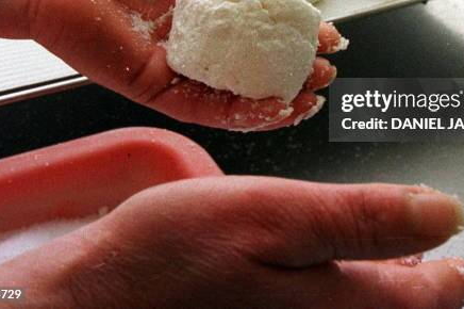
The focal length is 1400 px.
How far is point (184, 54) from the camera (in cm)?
63.6
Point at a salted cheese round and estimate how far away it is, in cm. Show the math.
Pixel: (243, 37)
Edge pixels: (174, 18), (314, 57)
Size in pixels = sqrt((314 - 174)**2 + (57 - 18)**2) = 145 px
Physical size ~ 6.5 cm
Depth = focal length * physical size / size in pixels = 1400 * 6.5 / 145 = 62.8 cm
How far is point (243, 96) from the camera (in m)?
0.636
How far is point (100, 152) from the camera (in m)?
0.672
